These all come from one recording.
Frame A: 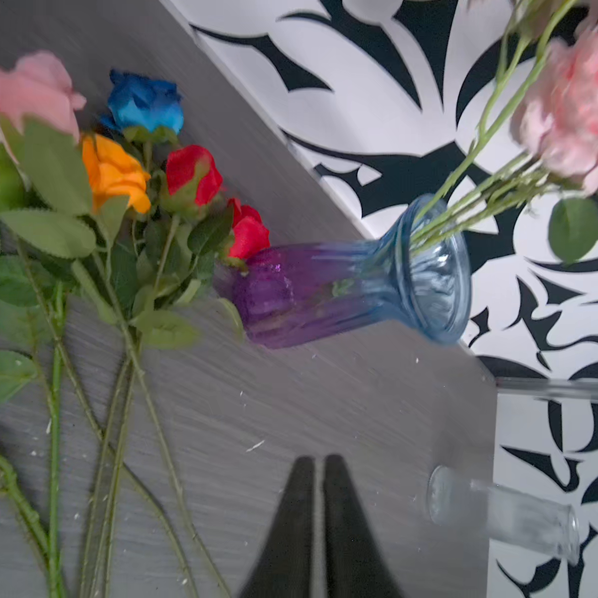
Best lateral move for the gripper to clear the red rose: right.
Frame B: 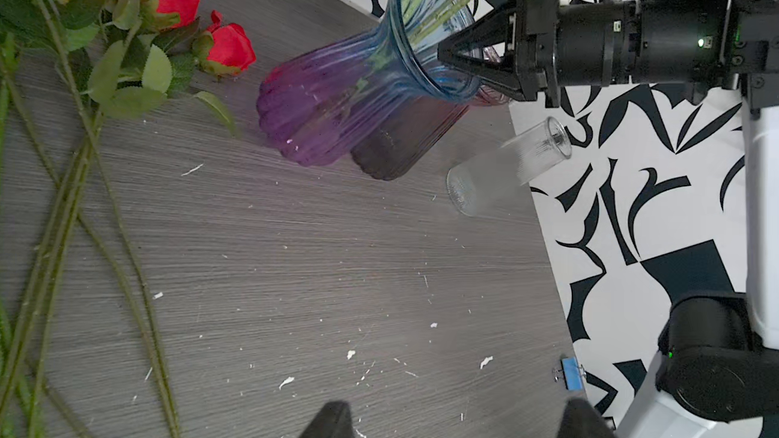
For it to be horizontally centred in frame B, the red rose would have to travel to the right.
